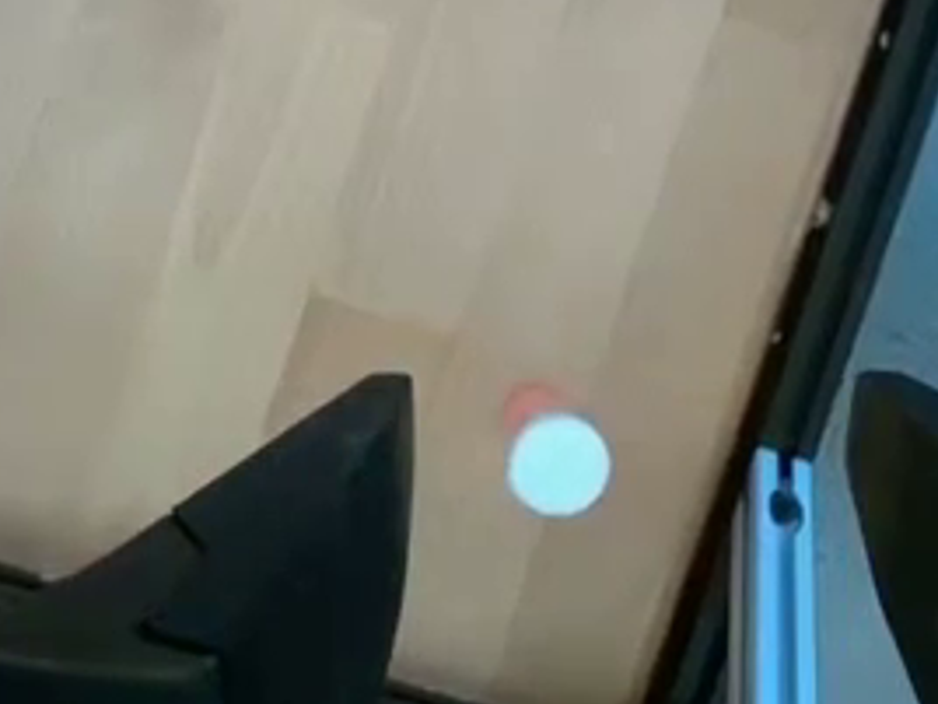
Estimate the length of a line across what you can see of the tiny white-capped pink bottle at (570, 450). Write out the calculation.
Physical span ≈ 2.6 cm
Endpoints: (508, 454), (605, 448)
Apparent span = √((605 - 508)² + (454 - 448)²) = 97 px
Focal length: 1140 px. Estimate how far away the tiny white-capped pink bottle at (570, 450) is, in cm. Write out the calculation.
Depth = focal length × physical span / apparent span = 1140 × 2.6 / 97 = 30.6 cm
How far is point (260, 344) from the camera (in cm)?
35.6
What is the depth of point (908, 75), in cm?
37.5
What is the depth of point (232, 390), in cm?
35.5
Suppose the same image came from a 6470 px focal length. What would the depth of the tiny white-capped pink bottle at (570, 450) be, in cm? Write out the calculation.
Depth = focal length × physical span / apparent span = 6470 × 2.6 / 97 = 173.4 cm
